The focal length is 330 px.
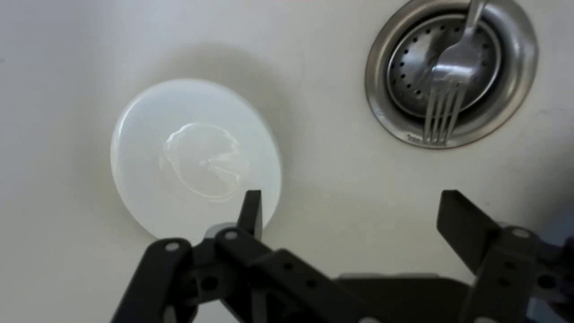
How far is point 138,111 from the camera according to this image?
270mm

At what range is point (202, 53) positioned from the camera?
26.4 cm

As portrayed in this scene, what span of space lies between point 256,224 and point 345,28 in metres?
0.176

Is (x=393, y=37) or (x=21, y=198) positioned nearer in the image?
(x=393, y=37)

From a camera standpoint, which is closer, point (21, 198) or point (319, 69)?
point (319, 69)

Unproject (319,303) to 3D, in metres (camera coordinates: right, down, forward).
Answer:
(0.007, 0.032, 0.076)

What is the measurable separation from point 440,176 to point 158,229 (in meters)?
0.241

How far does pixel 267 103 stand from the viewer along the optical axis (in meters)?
0.268

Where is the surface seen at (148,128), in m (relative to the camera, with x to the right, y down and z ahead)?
(-0.119, -0.029, 0.279)

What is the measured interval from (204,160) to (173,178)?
32 millimetres

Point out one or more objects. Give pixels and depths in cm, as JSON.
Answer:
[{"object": "bowls", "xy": [192, 157], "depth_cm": 28.6}, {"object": "fork", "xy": [453, 67], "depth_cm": 24.3}]

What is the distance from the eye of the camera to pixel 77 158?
313mm

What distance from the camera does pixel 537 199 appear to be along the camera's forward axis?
0.824 feet

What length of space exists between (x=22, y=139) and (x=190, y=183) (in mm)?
171

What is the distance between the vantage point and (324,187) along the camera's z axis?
0.281 meters

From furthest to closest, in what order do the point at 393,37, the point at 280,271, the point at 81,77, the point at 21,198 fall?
the point at 21,198 > the point at 81,77 > the point at 393,37 > the point at 280,271

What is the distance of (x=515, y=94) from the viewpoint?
0.776 ft

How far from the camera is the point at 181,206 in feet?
0.950
